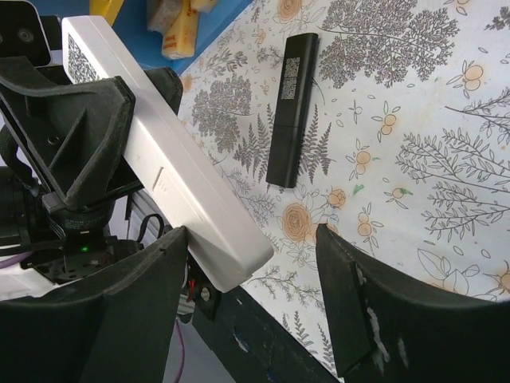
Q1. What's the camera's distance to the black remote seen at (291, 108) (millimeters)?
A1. It's about 314 mm away.

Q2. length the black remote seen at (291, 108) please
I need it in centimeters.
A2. Roughly 15.1 cm at its longest.

